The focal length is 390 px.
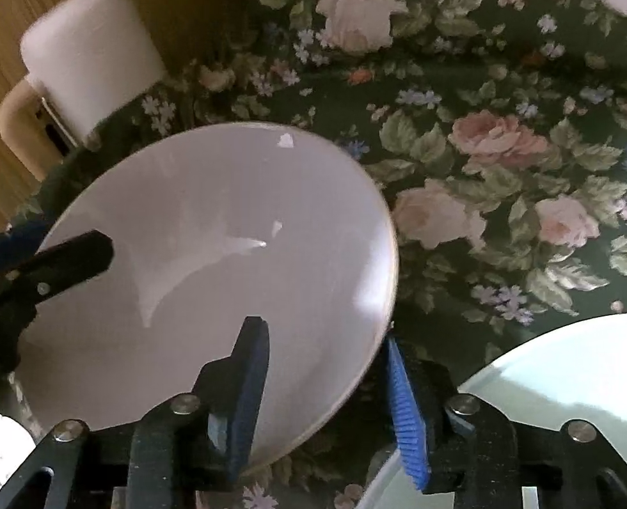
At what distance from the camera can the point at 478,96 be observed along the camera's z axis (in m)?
0.233

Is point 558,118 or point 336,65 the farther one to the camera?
point 336,65

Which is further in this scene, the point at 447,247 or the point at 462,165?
the point at 462,165

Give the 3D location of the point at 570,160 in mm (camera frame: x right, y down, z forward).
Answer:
(148, -52, 189)

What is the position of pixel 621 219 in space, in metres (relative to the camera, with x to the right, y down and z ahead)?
(0.162, -0.017, 0.162)

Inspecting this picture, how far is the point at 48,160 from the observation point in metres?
0.216

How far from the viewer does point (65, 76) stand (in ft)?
0.608

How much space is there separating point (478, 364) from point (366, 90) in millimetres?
196

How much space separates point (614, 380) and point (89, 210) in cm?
23.5

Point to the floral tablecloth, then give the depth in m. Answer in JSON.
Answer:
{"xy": [492, 99], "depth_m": 0.229}

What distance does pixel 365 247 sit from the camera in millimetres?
132

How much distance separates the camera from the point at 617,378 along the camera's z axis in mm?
107

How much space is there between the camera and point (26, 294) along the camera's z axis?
116 mm

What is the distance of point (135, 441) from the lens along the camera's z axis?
0.212 ft

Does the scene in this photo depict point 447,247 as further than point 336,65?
No

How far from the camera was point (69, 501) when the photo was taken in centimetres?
4.9

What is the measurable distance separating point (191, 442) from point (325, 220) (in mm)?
98

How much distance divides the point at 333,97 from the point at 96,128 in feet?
0.525
